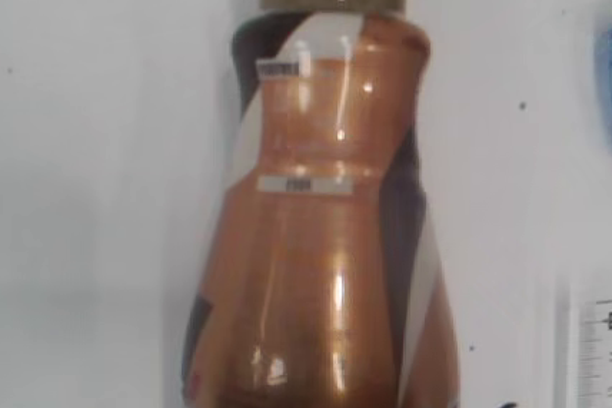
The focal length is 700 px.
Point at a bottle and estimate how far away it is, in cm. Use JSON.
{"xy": [321, 371], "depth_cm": 11.7}
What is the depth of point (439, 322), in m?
0.13
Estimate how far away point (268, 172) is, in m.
0.12
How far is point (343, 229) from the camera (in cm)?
11.8
